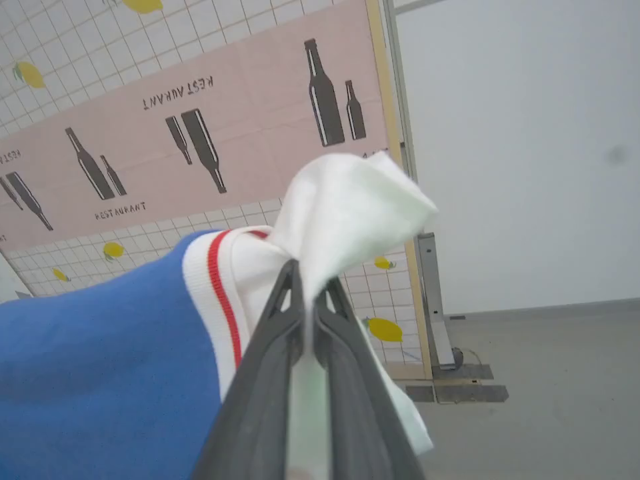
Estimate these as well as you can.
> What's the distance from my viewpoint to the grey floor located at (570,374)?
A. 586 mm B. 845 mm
B
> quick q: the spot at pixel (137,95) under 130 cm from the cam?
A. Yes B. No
A
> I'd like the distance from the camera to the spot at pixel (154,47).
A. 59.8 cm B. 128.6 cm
A
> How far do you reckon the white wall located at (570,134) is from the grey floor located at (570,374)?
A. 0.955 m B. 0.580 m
B
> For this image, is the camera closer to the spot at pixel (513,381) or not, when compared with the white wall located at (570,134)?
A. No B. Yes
A
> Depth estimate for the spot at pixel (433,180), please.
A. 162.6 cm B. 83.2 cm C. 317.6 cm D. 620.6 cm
B
